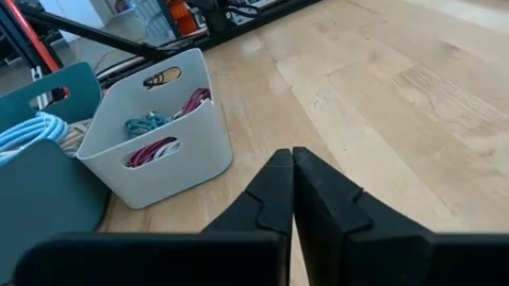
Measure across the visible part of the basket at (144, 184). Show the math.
Real size ≈ 13.1 cm
Opposite edges: (84, 163), (215, 107)
Apparent size = √((215 − 84)² + (163 − 107)²) = 142 px
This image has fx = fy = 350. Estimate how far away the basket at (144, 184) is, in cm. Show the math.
Distance = focal length × real size / apparent size = 350 × 13.1 / 142 = 32.3 cm
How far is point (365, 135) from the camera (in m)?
0.33
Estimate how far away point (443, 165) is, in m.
0.26
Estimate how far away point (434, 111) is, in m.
0.32
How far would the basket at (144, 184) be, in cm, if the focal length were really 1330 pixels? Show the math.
Distance = focal length × real size / apparent size = 1330 × 13.1 / 142 = 122.7 cm
